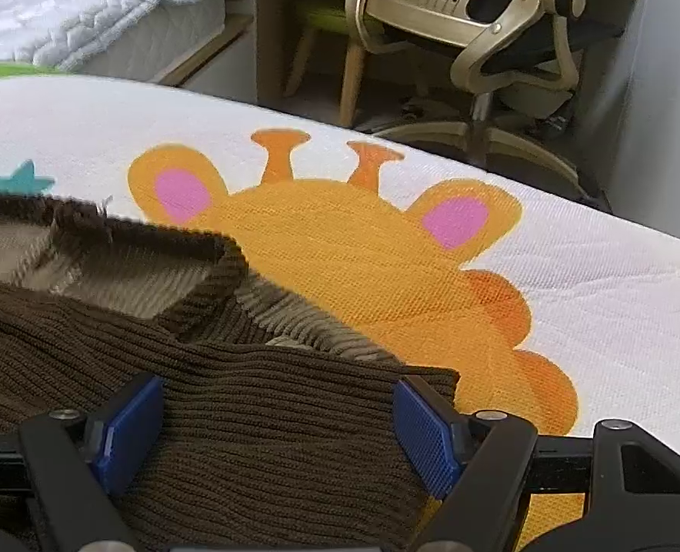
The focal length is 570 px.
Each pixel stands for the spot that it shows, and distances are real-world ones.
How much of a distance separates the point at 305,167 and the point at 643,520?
23.4cm

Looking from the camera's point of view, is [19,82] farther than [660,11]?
No

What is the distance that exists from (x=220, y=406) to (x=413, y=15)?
103.3cm

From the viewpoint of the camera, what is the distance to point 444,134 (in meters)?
1.323

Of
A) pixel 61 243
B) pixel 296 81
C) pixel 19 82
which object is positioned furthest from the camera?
pixel 296 81

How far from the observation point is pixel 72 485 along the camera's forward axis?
71 mm

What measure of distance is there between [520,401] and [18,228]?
19.0cm

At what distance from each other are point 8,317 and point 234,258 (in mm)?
72

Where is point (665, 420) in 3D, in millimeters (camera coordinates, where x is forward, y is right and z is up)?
(176, 114, -50)

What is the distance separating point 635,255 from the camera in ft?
0.821

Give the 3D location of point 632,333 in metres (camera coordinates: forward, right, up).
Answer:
(0.209, 0.117, -0.023)

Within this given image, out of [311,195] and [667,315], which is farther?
[311,195]

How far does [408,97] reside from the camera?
1613mm

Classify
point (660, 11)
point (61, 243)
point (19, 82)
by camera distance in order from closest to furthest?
point (61, 243) < point (19, 82) < point (660, 11)

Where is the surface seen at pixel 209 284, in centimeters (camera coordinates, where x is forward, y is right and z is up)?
(17.3, -3.9, -0.3)

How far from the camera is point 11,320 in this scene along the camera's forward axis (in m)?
0.146

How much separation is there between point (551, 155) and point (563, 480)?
1328 millimetres

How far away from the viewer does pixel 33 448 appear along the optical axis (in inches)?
3.14

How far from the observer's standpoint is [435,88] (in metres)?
1.556

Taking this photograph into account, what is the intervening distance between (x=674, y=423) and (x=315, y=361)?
0.131 metres

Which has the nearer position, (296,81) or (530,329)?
(530,329)

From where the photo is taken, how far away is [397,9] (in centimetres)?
103.8

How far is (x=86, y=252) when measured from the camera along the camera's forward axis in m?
0.189
